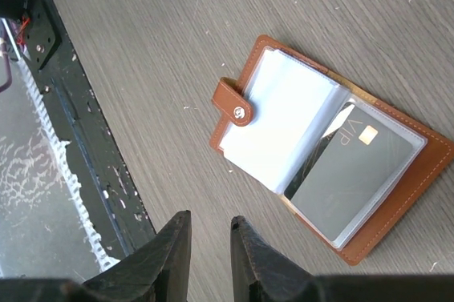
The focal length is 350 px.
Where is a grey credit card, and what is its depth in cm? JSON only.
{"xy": [356, 164], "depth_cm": 23.3}
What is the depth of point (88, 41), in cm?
41.8
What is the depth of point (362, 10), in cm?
23.4
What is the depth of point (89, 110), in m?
0.44
